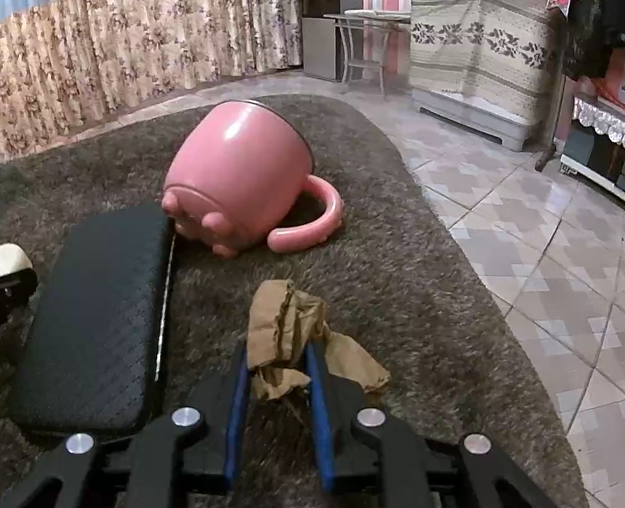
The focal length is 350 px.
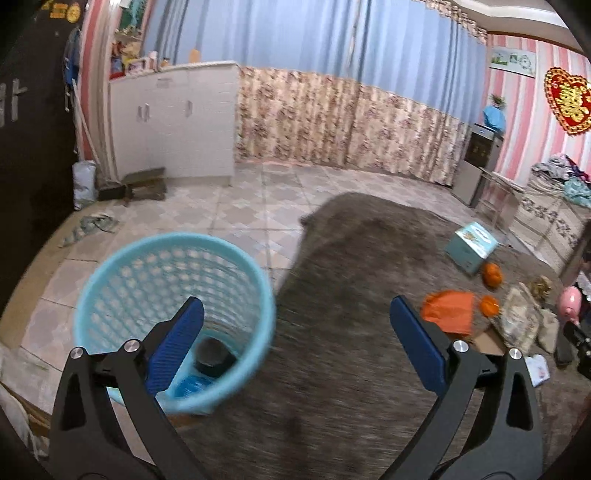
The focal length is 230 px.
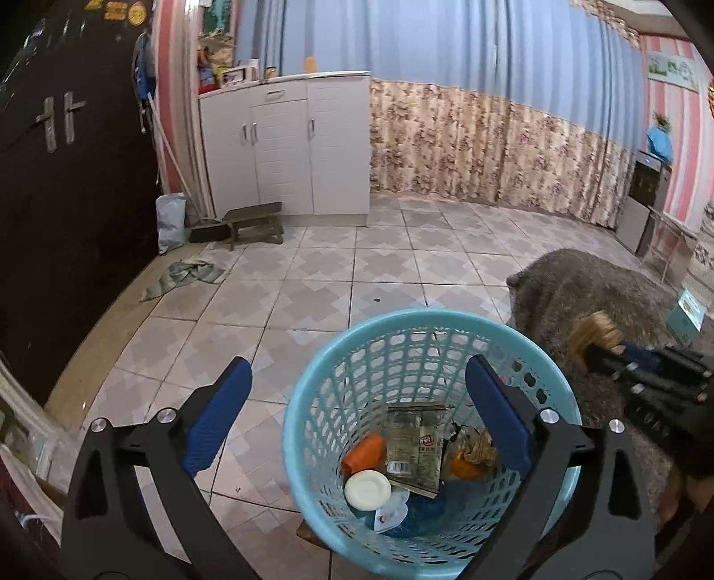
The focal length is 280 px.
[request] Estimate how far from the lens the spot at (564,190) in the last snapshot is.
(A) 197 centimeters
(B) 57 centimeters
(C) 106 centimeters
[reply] (A)
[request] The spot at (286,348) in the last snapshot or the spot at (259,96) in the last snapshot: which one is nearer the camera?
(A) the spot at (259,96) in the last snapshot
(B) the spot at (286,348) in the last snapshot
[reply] (B)
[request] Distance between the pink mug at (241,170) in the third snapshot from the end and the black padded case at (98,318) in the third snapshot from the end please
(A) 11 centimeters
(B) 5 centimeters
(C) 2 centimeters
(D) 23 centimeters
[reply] (A)
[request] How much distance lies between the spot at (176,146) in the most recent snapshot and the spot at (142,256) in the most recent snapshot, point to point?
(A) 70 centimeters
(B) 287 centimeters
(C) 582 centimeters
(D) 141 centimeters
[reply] (A)
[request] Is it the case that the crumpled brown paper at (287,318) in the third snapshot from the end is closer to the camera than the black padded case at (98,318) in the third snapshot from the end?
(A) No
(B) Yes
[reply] (B)
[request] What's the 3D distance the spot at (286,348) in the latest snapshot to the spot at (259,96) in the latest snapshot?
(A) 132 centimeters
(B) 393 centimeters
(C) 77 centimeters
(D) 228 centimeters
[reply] (A)
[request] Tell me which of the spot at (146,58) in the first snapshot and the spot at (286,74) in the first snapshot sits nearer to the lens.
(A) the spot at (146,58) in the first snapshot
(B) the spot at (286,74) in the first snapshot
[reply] (A)
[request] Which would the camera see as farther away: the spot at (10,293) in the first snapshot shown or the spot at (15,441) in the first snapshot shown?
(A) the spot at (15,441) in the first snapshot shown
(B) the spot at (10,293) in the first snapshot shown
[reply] (B)
